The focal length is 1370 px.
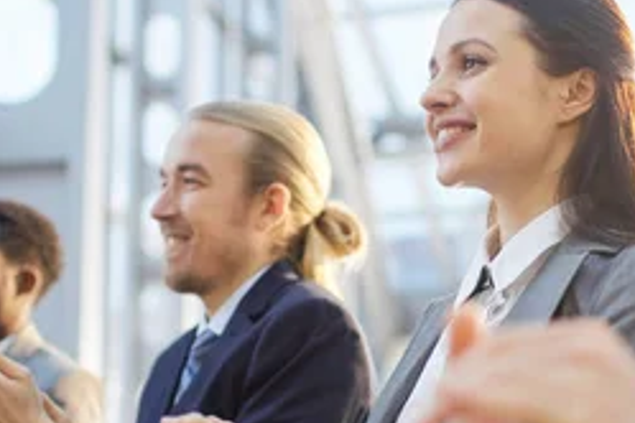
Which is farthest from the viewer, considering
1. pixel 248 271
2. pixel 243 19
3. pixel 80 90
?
pixel 243 19

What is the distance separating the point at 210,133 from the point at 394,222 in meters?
7.78

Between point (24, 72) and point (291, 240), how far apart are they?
3.71m

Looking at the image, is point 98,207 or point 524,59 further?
point 98,207

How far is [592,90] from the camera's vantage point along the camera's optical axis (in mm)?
1875

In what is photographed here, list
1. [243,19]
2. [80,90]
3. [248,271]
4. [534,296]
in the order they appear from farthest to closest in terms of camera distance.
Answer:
[243,19] → [80,90] → [248,271] → [534,296]

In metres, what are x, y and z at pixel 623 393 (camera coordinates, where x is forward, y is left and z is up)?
(0.82, -0.18, -0.11)

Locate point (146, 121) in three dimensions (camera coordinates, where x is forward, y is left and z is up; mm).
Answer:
(6662, 831, 439)

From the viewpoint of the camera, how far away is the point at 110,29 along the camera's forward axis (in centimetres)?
623

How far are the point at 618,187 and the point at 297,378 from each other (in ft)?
1.99

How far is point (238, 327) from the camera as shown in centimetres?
231

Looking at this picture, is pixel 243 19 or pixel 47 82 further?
pixel 243 19

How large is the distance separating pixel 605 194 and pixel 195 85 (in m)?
5.10

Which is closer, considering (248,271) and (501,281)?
(501,281)

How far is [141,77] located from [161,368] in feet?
13.9

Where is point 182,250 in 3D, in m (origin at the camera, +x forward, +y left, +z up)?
(2.48, 0.25, -0.07)

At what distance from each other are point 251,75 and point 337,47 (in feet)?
3.64

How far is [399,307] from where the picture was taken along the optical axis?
10.4 metres

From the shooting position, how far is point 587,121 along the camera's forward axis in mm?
1873

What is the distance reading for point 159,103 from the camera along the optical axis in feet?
22.1

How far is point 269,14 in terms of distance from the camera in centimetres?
895

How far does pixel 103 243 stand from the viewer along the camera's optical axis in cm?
595

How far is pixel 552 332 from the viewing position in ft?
2.74
